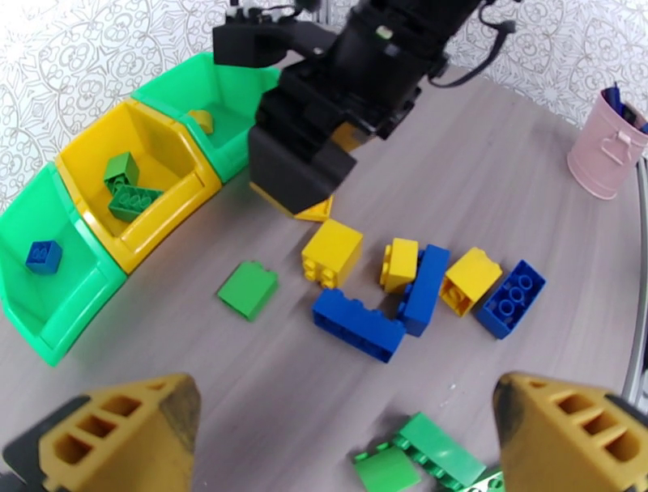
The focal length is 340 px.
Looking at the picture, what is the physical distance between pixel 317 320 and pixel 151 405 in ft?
0.599

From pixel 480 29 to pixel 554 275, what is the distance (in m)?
0.460

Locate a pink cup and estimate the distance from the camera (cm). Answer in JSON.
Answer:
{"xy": [607, 146], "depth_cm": 28.1}

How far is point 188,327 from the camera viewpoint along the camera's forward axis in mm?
246

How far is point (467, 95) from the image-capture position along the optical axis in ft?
1.444

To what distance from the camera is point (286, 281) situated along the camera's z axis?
0.894 ft

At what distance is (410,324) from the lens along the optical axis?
23.0 cm

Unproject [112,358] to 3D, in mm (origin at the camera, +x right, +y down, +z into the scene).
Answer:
(-194, 107, 224)

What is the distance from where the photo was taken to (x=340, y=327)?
223mm

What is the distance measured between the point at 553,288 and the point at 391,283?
0.161 metres

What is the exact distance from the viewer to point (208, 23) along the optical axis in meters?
0.459

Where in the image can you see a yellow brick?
[202,120]

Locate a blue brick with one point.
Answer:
[41,255]

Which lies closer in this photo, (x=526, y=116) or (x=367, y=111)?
(x=367, y=111)

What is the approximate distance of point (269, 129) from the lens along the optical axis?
18.2 centimetres

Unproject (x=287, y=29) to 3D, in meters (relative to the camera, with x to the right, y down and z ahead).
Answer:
(-0.033, -0.134, 0.190)

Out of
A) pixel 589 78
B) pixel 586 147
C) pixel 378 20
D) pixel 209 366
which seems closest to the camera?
pixel 378 20

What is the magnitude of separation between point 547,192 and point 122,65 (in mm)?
603

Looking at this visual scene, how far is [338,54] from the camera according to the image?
169mm

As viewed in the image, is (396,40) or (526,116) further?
(526,116)
